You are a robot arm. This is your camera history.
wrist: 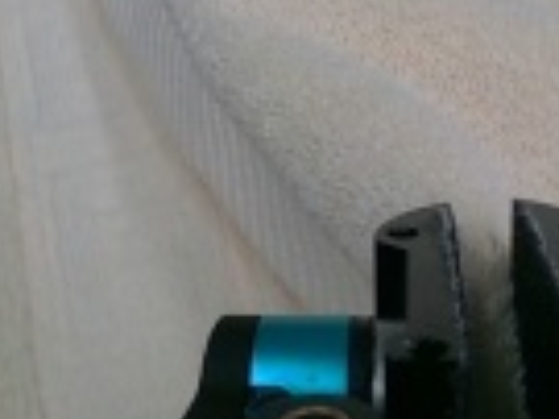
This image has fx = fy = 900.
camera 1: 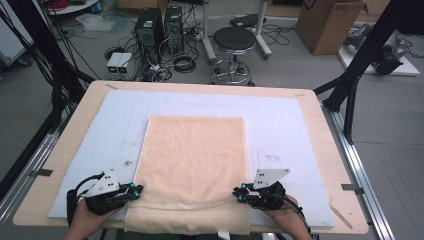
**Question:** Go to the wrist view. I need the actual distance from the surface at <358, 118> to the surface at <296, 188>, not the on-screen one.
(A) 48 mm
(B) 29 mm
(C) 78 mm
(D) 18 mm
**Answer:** (D) 18 mm

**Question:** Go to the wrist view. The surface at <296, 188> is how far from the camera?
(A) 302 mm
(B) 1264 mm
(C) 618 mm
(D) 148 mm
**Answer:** (D) 148 mm

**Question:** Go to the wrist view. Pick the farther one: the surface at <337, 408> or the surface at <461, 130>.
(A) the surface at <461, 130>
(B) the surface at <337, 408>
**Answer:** (A) the surface at <461, 130>

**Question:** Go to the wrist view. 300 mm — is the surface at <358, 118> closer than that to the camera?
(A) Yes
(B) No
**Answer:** (A) Yes

